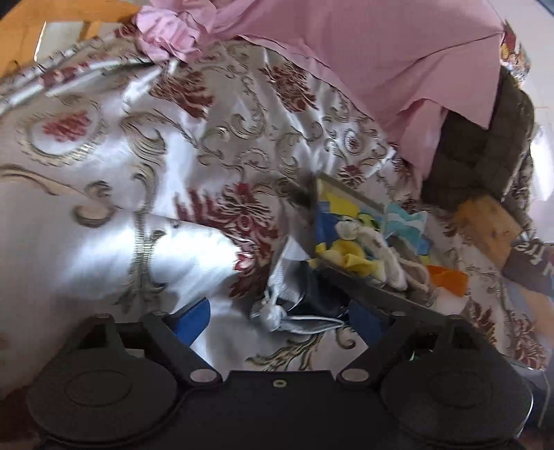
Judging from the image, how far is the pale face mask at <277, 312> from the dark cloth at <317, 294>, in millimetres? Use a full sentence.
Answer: Between the pale face mask at <277, 312> and the dark cloth at <317, 294>, the distance is 54 mm.
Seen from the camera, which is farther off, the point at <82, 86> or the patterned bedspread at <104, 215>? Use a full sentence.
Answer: Between the point at <82, 86> and the patterned bedspread at <104, 215>, the one lying at greater depth is the point at <82, 86>.
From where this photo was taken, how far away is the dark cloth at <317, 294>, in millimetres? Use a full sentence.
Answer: The z-distance from the camera to the dark cloth at <317, 294> is 218 mm.
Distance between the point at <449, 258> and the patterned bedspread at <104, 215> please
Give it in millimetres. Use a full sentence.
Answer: The Euclidean distance from the point at <449, 258> to the patterned bedspread at <104, 215> measures 656 mm.
